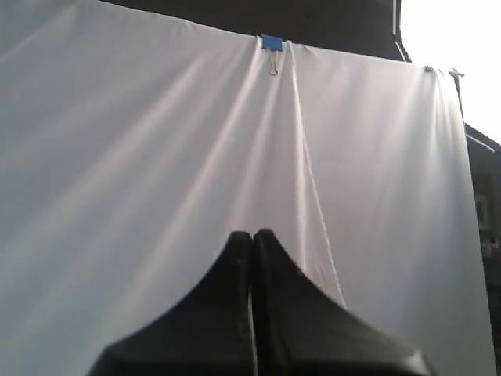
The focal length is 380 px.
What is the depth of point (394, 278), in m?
0.935
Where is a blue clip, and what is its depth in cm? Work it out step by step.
Location: (272, 43)
Edge pixels: (262, 41), (282, 43)
Size in pixels = sqrt((282 - 262)^2 + (43 - 41)^2) = 20 px
Actual size ≈ 4.6 cm
Depth = focal length * actual size / size in pixels = 380 * 4.6 / 20 = 87.4 cm
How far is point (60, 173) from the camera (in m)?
0.662
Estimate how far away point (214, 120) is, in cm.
79.0
